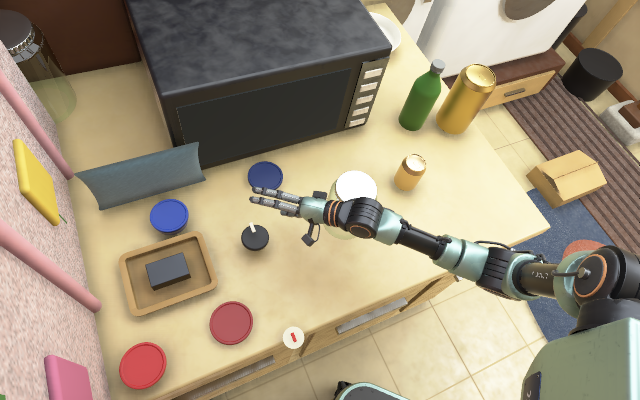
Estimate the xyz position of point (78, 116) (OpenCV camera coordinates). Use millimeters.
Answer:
(-702, -243, 1204)

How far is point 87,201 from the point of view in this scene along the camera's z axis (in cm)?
108.1

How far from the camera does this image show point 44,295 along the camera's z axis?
70.3 cm

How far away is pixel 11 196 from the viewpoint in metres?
0.70

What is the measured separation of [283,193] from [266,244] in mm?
178

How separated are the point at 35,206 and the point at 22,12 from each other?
2.005 feet

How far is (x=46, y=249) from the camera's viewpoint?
0.78m

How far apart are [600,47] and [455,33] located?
1619mm

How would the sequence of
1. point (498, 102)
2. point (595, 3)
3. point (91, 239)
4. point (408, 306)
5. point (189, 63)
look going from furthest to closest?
point (595, 3)
point (498, 102)
point (408, 306)
point (91, 239)
point (189, 63)

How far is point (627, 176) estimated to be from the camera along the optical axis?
8.420ft

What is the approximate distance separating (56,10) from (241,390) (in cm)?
148.6

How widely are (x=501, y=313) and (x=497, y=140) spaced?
1.11m

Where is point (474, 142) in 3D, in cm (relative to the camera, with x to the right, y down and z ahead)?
(50.7, -18.9, 135.9)

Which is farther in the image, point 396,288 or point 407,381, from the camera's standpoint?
point 407,381

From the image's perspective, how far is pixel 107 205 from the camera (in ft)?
3.48

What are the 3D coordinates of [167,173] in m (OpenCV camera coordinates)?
(-0.382, -0.066, 1.037)

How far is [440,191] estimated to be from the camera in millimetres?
1246

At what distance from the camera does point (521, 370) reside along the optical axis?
75.48 inches

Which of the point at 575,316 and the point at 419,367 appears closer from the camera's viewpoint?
the point at 575,316

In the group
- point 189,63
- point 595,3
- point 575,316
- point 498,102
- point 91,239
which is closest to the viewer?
point 575,316

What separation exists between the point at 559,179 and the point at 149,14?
2223 mm

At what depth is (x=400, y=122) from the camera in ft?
4.40

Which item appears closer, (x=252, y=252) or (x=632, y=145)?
(x=252, y=252)
